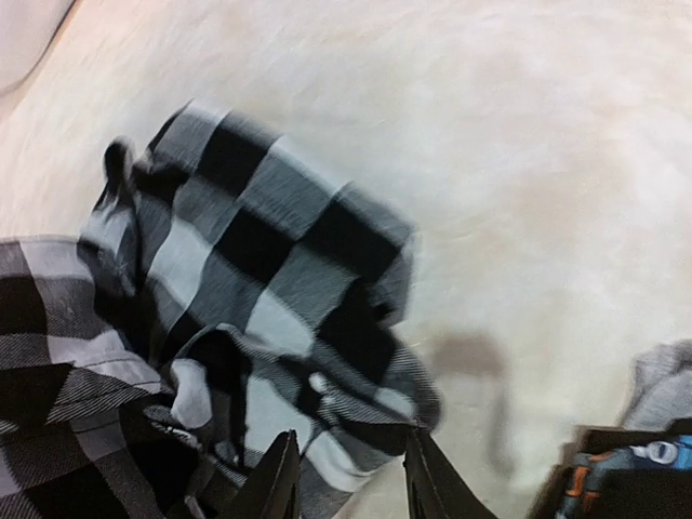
For horizontal centring in the photo, must the grey garment near (x=656, y=388) travel left or right? Format: JSON

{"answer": "left"}

is the grey garment near (x=656, y=388) down or up from the cloth near (x=227, y=265) in the photo? one word answer
Format: JSON

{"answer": "down"}

Does the cloth near (x=227, y=265) lie to the right of the claw here? Format: JSON

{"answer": false}

